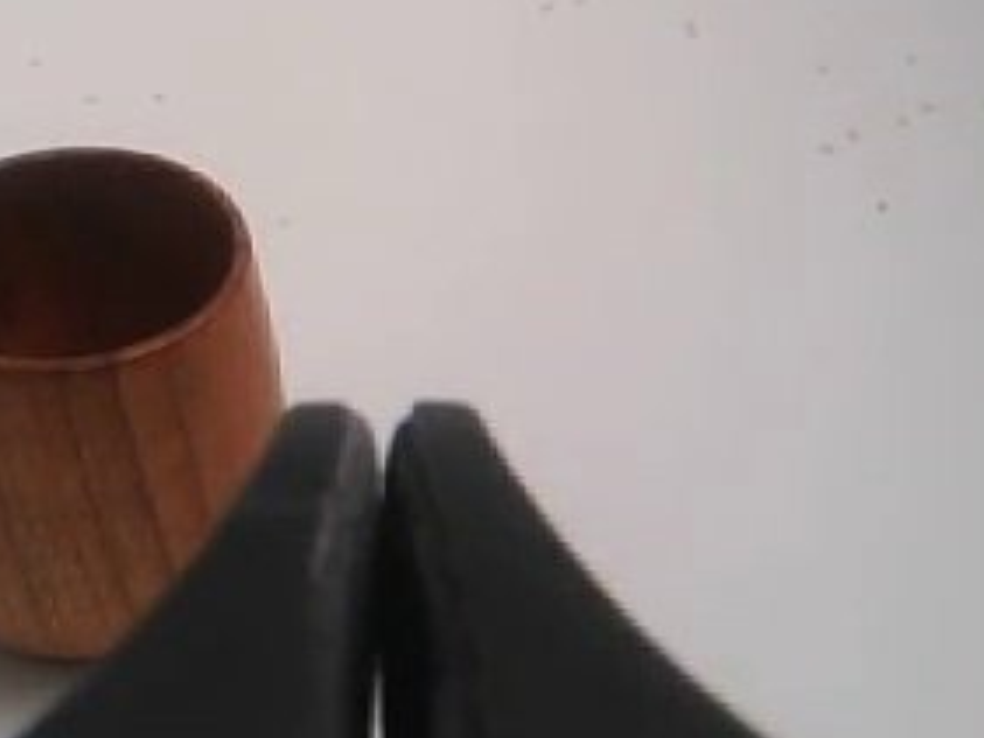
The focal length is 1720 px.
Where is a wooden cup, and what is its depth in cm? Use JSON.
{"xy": [71, 327], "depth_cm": 35.6}
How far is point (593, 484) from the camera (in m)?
0.367
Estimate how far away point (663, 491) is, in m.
0.366
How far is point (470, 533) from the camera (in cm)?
10.1
